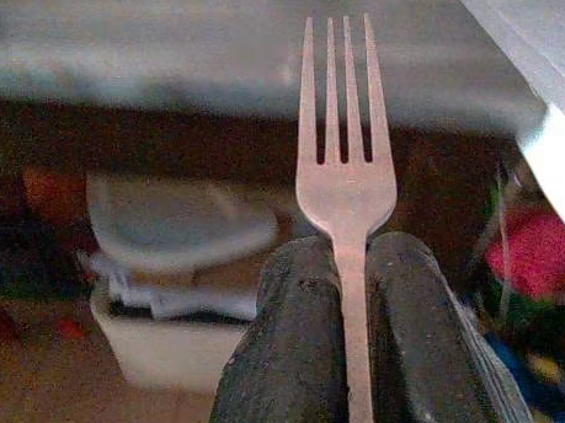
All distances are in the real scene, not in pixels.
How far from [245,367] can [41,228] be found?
96.9 cm

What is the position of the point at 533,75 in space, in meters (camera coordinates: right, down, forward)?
(0.153, -0.083, 0.293)

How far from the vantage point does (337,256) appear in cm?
9.7

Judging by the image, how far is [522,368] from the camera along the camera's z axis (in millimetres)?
703

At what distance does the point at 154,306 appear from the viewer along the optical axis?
2.413 feet

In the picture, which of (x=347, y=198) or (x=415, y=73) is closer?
(x=347, y=198)

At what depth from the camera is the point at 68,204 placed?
921 mm

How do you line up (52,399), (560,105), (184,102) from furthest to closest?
1. (52,399)
2. (184,102)
3. (560,105)

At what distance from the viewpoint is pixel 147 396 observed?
0.889 metres

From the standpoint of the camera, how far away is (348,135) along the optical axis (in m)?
0.123

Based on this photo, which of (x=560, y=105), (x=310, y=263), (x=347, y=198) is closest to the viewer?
(x=310, y=263)

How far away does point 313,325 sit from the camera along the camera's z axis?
0.219 ft

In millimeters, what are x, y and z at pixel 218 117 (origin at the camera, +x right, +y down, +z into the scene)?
(-38, -57, 303)

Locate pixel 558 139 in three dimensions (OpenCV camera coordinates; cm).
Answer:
(14.2, -3.7, 24.7)

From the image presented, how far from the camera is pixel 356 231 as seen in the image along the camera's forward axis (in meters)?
0.101

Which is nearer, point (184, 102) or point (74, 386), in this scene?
point (184, 102)

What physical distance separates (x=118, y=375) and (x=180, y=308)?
291mm

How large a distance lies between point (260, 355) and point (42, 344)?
1.047 meters

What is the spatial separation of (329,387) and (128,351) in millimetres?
836

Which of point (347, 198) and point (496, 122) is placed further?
point (496, 122)

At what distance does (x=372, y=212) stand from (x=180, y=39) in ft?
0.835

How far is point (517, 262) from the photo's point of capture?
2.334ft

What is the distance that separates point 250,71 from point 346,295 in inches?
8.77
